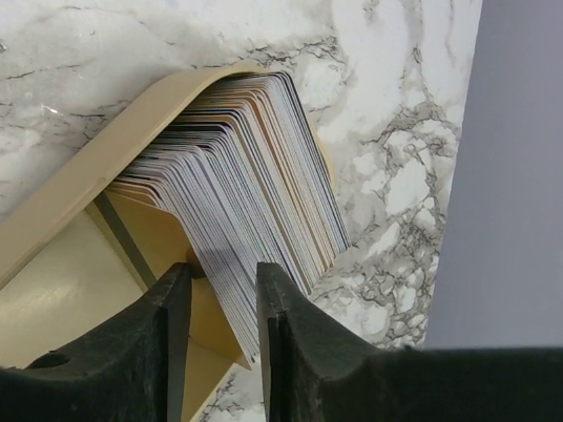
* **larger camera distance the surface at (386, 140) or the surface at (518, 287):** The surface at (518, 287).
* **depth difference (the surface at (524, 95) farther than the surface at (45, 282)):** 21.8 cm.
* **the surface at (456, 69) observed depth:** 36.3 cm.
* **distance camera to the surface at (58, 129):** 16.3 cm.
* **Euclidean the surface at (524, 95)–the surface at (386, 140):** 15.0 cm.
